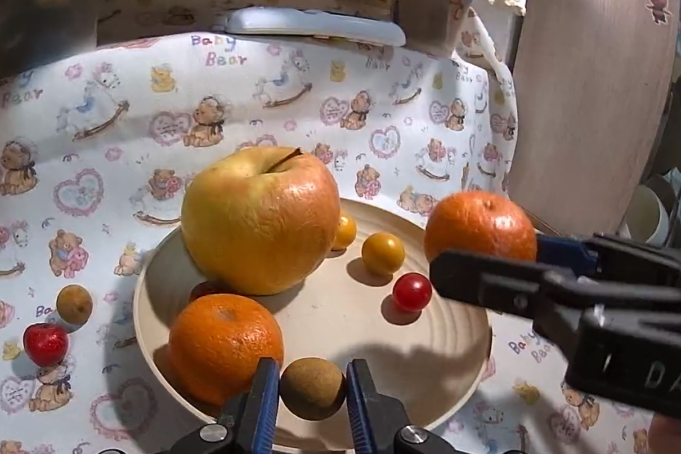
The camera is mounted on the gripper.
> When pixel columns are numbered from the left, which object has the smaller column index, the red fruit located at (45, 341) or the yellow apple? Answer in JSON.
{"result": "the red fruit"}
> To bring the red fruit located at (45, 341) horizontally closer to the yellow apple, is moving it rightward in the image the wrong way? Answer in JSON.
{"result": "no"}
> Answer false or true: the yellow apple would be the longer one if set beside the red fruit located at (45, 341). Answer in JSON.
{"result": "true"}
